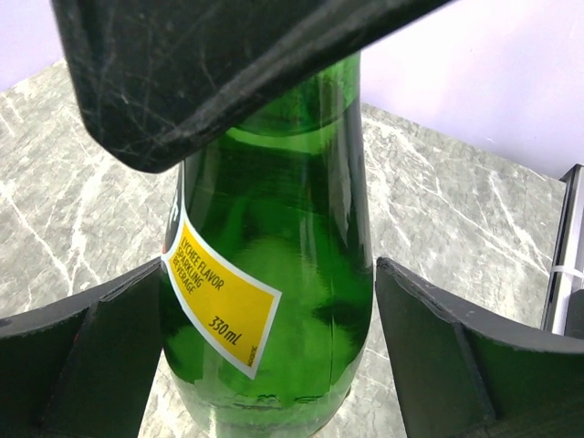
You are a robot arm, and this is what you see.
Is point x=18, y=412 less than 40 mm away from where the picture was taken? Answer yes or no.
no
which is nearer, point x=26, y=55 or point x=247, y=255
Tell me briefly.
In the comparison between point x=26, y=55 and point x=247, y=255, the closer to the camera is point x=247, y=255.
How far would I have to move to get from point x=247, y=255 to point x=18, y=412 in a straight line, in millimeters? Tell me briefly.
In the real scene, point x=247, y=255 and point x=18, y=412 are separated by 51 mm, point to point.
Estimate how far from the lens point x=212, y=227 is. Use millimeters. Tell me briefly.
Point x=212, y=227 lies at roughly 73 mm from the camera.
